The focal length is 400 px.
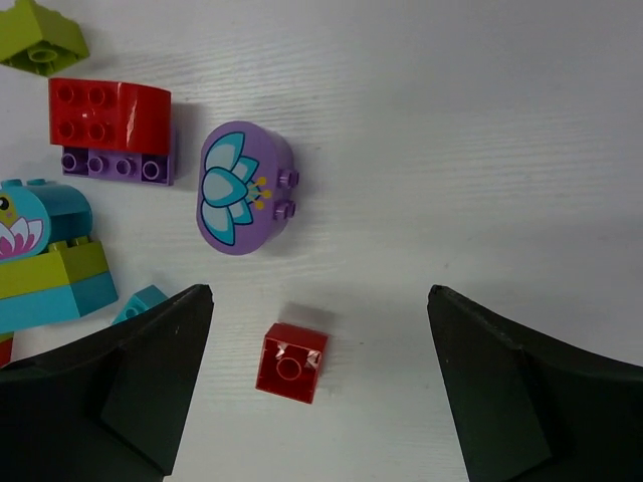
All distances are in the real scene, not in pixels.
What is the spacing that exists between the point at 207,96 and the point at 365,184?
0.315 ft

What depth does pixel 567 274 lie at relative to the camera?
0.194m

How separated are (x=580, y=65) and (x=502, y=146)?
0.048m

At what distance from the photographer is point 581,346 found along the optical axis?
0.198 metres

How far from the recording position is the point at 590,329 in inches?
7.71

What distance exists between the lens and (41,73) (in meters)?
0.220

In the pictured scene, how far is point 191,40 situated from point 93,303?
0.154 meters

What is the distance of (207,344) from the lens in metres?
0.233

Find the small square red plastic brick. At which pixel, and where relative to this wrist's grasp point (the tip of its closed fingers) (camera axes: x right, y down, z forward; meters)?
(291,363), offset (-0.014, 0.046, 0.064)

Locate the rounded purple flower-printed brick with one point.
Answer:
[244,201]

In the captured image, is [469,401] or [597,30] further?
[597,30]

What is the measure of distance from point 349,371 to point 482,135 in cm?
14.2

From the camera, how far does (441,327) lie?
0.436 ft

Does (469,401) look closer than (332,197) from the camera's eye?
Yes

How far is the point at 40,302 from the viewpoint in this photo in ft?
0.694

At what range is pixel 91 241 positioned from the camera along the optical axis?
235 millimetres

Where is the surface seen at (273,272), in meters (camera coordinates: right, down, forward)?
(-0.024, 0.018, 0.219)

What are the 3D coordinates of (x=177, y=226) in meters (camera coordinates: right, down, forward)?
(-0.080, -0.007, 0.224)

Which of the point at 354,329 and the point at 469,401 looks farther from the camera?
the point at 354,329

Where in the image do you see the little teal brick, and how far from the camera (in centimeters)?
[141, 301], 21.8 centimeters
